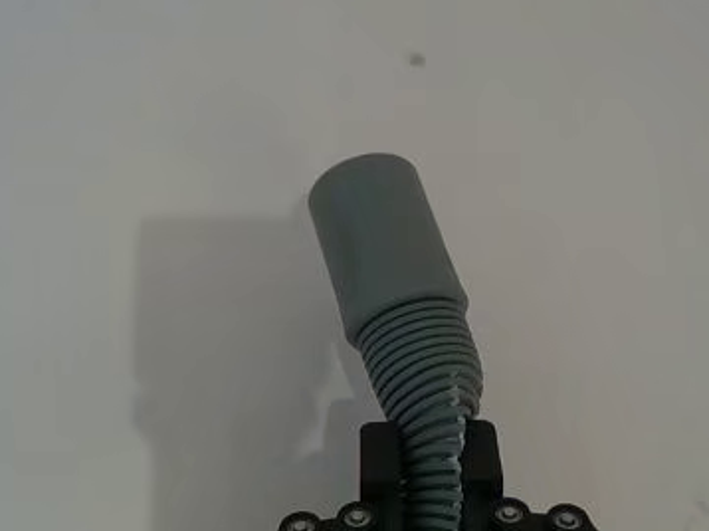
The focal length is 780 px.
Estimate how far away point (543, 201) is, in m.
0.256
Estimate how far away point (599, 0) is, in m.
0.305
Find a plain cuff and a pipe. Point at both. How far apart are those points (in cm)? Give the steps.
Plain cuff: at (383, 234), depth ≈ 18.4 cm
Pipe: at (424, 375), depth ≈ 17.3 cm
Difference across the image ≈ 3.4 cm
Depth difference = 18.4 - 17.3 = 1.1 cm
Straight-line distance = √(difference across the image² + depth difference²) = √(3.4² + 1.1²) = 3.6 cm
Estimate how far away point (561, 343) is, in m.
0.230
